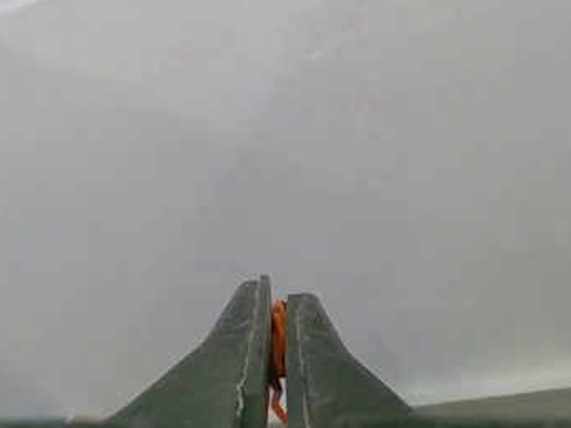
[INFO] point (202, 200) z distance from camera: 80 centimetres
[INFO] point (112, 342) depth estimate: 94 centimetres
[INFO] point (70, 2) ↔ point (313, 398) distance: 69 centimetres
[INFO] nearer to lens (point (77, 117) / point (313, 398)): point (313, 398)
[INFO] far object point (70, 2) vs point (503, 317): point (503, 317)
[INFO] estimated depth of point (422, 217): 77 centimetres
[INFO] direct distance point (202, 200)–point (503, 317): 37 centimetres
